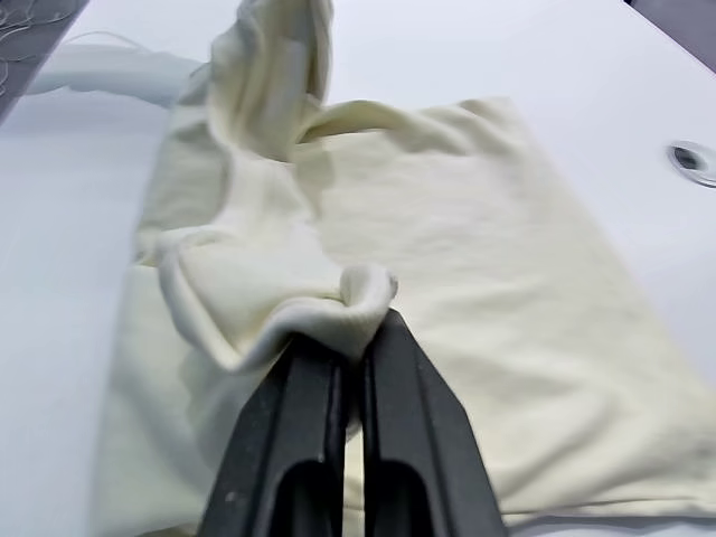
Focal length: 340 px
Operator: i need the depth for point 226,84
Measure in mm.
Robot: Roughly 217 mm.
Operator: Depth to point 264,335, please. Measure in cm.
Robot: Roughly 7.3 cm.
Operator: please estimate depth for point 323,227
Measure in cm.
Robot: Roughly 20.9 cm.
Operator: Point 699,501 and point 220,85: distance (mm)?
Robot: Roughly 334 mm.
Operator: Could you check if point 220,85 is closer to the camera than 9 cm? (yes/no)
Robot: No.
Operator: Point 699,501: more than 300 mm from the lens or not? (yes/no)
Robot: No.
